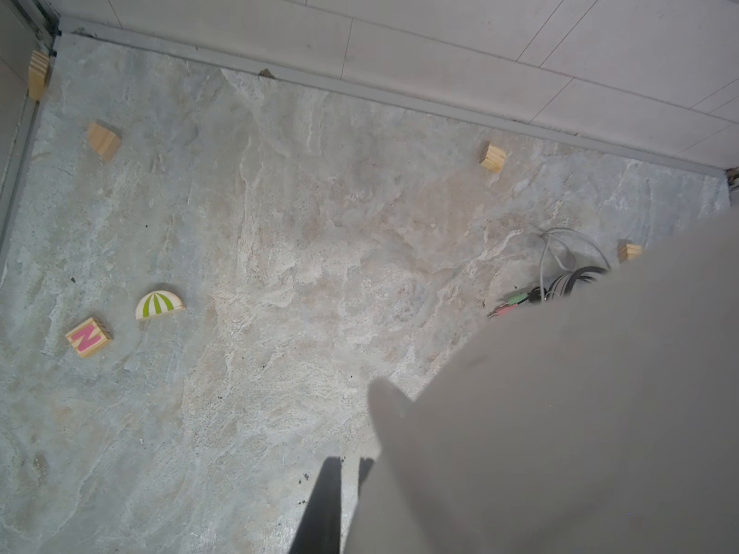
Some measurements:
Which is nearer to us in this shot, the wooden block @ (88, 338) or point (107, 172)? For the wooden block @ (88, 338) versus point (107, 172), closer to the camera is the wooden block @ (88, 338).
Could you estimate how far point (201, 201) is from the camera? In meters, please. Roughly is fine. The distance from the camera to point (201, 201) is 0.38 m.
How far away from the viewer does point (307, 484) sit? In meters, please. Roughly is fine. The estimated depth of point (307, 484) from the camera is 0.35 m.
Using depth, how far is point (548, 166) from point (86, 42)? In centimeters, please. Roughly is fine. A straight line from point (548, 166) to point (86, 42) would be 68 cm long.
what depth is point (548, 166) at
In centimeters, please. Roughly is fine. From the viewpoint of this photo, point (548, 166) is 54 cm away.
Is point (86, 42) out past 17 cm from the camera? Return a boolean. True
